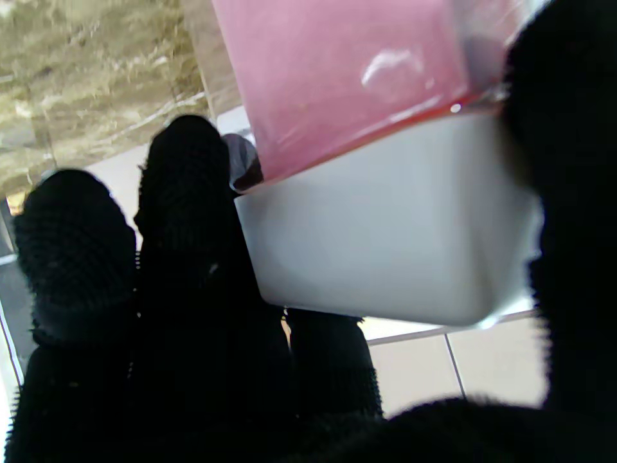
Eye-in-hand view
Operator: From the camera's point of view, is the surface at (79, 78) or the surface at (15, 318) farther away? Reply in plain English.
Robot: Looks like the surface at (15, 318).
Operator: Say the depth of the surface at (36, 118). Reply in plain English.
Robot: I'd say 11 inches.
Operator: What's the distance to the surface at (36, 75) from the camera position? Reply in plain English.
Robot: It's about 9 inches away.
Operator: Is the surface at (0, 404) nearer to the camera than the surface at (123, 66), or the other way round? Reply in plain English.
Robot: It's the surface at (123, 66).
